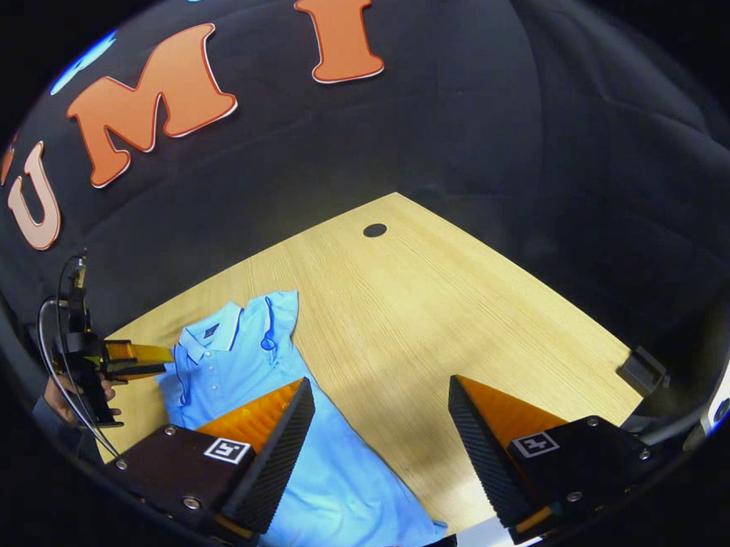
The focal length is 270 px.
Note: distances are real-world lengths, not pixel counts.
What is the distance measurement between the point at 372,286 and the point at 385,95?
0.460m

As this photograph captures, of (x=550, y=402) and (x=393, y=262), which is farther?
(x=393, y=262)

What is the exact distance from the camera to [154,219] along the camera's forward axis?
41.8 centimetres

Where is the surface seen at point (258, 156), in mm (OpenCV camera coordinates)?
(-212, -259, 446)

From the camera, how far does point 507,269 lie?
38.3 cm

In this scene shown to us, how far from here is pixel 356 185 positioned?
1.978ft

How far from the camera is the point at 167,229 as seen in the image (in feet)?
1.475

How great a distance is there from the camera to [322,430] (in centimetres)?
26.4

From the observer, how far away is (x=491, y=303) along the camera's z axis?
346 mm

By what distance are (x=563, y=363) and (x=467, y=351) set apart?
5.17 inches

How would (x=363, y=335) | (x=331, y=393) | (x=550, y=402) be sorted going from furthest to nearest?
(x=363, y=335) > (x=331, y=393) > (x=550, y=402)

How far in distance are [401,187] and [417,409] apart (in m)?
0.592

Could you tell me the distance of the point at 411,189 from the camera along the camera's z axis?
681mm

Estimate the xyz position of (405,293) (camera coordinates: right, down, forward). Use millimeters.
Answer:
(63, 35, 408)

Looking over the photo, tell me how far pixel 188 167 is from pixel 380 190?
457 millimetres

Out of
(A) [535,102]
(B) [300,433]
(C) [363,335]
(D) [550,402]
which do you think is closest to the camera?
(B) [300,433]

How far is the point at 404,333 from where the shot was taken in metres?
0.351

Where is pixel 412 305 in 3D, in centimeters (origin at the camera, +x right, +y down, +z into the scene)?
(7.0, 5.4, 38.6)

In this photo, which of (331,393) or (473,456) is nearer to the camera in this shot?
(473,456)

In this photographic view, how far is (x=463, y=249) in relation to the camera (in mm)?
447

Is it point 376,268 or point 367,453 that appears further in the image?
point 376,268

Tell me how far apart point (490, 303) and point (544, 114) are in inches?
21.13

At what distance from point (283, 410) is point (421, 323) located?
0.904ft
